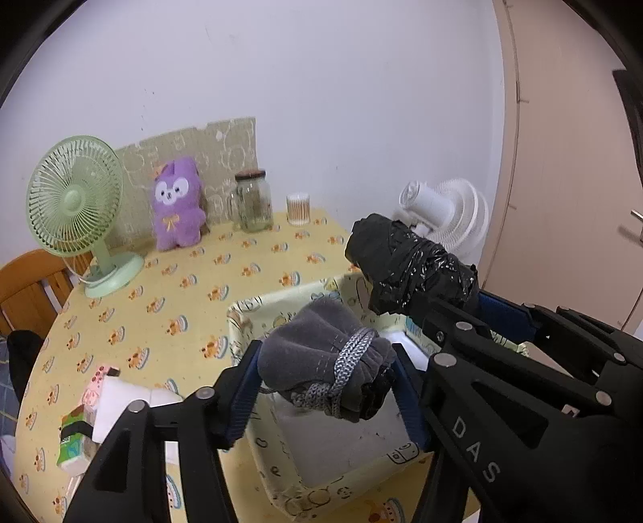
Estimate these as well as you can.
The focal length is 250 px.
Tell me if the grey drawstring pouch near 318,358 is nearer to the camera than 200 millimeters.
yes
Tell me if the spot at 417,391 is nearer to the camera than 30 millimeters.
no
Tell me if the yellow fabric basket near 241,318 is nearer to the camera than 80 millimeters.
no
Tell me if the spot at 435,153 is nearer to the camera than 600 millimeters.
no
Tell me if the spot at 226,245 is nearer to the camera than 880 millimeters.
yes
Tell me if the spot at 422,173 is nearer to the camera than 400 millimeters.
no
